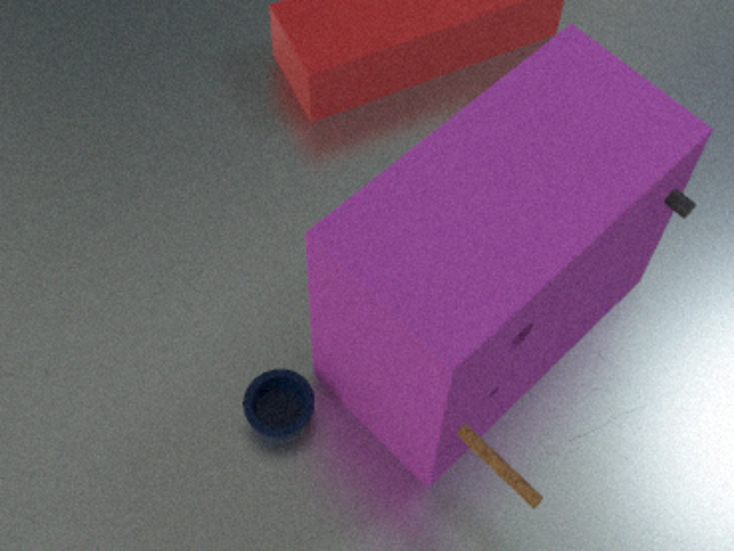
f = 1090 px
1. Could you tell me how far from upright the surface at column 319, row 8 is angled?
90 deg
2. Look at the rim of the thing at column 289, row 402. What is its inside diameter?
25 mm
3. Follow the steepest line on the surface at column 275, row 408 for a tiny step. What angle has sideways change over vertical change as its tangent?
90 deg
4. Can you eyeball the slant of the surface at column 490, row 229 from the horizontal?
0 deg
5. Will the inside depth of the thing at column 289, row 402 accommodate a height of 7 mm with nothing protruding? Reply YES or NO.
YES
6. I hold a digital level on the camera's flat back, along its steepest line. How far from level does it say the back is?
28 deg
